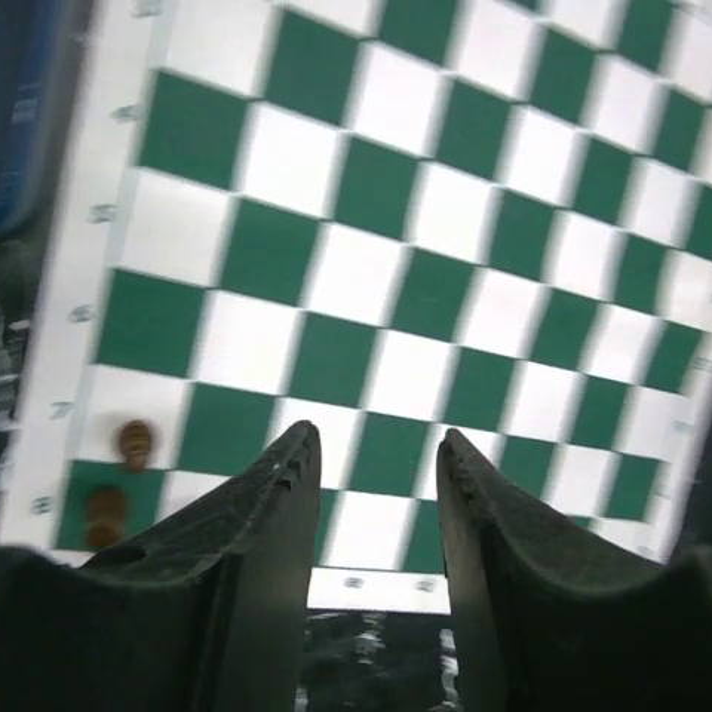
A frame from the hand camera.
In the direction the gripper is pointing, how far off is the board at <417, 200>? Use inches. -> 5.7
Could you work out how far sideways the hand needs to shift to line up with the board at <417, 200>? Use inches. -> 0.6 right
